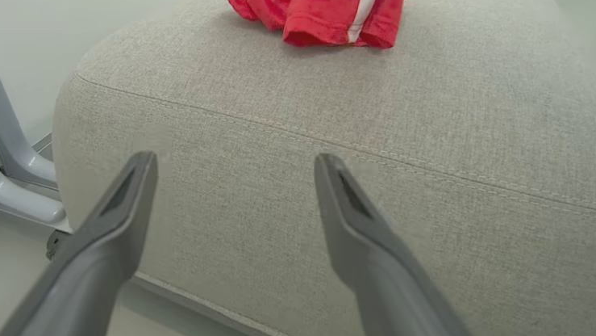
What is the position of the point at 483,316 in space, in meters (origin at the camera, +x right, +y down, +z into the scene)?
(0.126, 0.102, 0.303)

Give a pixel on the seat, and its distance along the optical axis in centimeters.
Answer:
(432, 133), 30.2 centimeters

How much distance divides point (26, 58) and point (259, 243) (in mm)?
529

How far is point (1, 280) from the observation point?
0.501m

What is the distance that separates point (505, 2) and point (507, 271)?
14.32 inches

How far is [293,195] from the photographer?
0.303m

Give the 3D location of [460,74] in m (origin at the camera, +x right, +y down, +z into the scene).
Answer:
(0.130, -0.076, 0.345)

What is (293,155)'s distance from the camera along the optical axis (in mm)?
302

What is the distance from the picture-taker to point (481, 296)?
0.297 metres

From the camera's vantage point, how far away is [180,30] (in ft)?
1.248

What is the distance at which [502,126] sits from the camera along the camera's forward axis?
30.7 centimetres

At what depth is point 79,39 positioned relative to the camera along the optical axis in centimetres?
67.9

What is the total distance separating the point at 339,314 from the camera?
0.344 metres

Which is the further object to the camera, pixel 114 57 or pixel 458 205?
pixel 114 57

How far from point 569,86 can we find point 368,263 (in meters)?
0.354

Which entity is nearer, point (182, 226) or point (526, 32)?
point (182, 226)

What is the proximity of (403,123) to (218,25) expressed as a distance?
0.677 feet

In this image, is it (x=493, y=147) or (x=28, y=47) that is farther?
(x=28, y=47)
